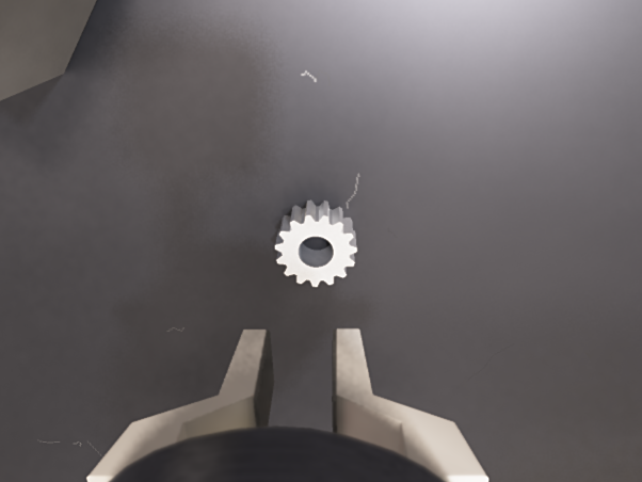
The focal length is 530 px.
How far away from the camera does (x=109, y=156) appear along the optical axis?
0.193 metres

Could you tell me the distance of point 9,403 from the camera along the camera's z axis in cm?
25.1

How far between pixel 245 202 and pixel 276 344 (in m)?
0.069

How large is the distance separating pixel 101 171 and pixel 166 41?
54mm

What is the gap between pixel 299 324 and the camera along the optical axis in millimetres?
227

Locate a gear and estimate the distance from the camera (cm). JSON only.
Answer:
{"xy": [313, 258], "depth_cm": 20.3}

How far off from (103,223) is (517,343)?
179 mm

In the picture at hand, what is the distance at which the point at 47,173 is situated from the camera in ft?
0.644

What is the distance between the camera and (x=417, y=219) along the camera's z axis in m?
0.202

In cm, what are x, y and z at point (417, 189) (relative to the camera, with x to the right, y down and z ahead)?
(3.6, -1.9, 19.7)

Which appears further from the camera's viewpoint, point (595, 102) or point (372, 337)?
point (372, 337)

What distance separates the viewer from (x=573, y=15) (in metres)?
0.168

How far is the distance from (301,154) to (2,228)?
121 mm

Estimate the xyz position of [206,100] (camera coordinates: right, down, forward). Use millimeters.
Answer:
(-39, -48, 183)

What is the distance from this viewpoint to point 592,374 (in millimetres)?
237

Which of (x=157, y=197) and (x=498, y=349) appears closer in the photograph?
(x=157, y=197)

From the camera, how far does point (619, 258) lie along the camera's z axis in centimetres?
20.9
